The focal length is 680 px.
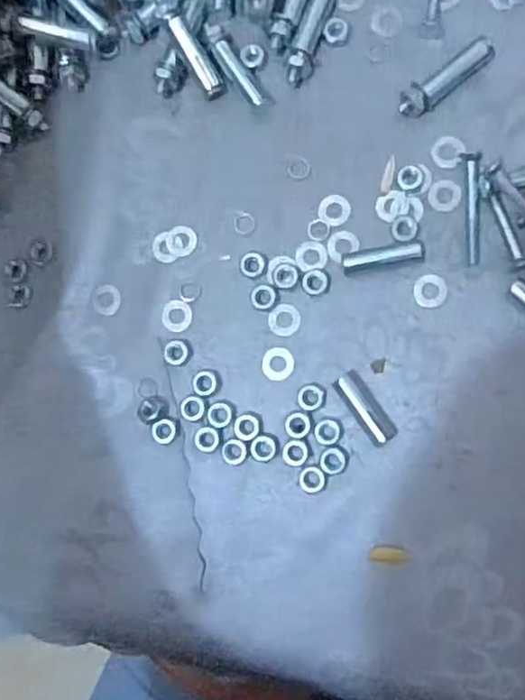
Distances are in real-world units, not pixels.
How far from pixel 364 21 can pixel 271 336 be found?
0.565 ft

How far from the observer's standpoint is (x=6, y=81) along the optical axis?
369 millimetres

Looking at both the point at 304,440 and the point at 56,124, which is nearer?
the point at 304,440

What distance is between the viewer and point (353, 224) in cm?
34.8

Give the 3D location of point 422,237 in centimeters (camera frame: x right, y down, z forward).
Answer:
(8.0, -5.6, 34.0)

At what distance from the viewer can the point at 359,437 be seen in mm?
332

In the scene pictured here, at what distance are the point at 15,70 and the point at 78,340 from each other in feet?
0.490

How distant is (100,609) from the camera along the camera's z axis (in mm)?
344

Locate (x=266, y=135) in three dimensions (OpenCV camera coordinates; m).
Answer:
(0.002, -0.112, 0.358)

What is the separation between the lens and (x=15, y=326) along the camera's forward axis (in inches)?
14.42

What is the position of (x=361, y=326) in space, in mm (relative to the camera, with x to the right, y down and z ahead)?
(50, -12, 341)

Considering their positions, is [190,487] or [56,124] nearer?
[190,487]

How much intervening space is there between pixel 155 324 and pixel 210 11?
17.0 cm

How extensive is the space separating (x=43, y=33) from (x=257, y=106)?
0.404 feet

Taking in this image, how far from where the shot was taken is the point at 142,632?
0.342m

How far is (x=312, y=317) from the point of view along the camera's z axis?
345 mm

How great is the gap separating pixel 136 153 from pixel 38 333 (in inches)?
4.31

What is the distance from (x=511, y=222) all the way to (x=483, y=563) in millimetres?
163

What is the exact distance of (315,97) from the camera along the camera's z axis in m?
0.356

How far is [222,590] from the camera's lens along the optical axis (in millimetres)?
333
